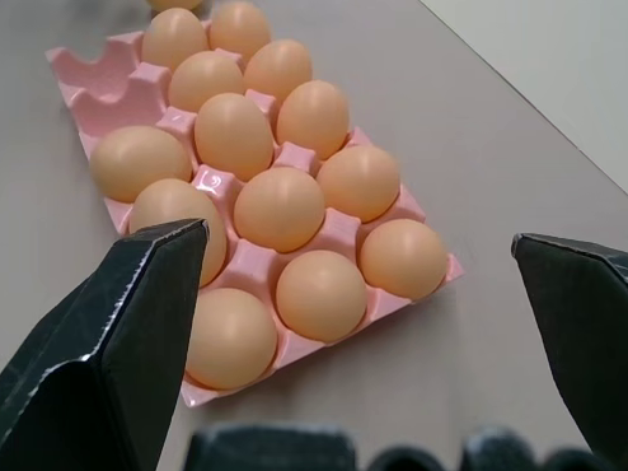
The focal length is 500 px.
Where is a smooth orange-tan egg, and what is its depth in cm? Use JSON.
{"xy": [135, 157], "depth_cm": 22.9}
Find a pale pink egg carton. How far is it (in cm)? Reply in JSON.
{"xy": [101, 103], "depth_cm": 27.6}
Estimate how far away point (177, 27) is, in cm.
30.5
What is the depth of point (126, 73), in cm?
30.8
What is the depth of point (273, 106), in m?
0.289
